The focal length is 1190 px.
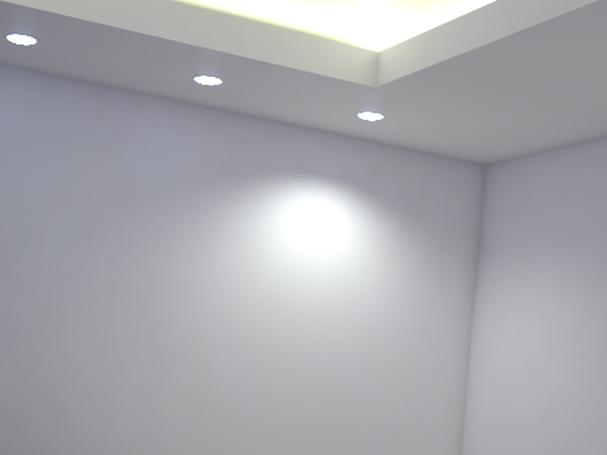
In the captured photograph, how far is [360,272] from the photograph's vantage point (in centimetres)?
594

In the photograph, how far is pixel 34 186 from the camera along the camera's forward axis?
5202 millimetres

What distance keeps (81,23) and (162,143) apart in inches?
41.0

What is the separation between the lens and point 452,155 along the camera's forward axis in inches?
244

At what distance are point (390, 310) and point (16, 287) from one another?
191cm

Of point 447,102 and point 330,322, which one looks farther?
point 330,322

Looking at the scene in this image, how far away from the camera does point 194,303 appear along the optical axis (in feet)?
18.0

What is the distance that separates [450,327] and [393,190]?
77cm

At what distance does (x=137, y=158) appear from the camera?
17.9ft

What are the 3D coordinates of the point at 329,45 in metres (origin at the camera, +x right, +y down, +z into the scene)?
(0.10, -0.74, 5.00)

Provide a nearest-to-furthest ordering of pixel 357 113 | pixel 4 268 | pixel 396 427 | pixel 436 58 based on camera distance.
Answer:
pixel 436 58 → pixel 4 268 → pixel 357 113 → pixel 396 427

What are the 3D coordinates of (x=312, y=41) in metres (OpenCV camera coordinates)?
(0.04, -0.75, 4.96)

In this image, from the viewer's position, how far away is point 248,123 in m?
5.73

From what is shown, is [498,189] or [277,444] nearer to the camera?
[277,444]

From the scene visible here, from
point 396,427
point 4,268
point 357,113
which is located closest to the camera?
point 4,268

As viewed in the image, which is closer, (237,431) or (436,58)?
(436,58)

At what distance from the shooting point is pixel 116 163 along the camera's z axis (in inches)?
212

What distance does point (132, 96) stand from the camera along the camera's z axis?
546 centimetres

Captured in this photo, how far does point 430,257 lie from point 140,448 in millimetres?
1821

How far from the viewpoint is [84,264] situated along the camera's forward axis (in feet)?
17.3

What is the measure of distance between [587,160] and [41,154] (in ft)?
8.19

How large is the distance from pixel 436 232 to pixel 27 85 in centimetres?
220

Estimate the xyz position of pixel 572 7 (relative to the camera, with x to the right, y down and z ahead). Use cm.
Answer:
(87, -71, 402)
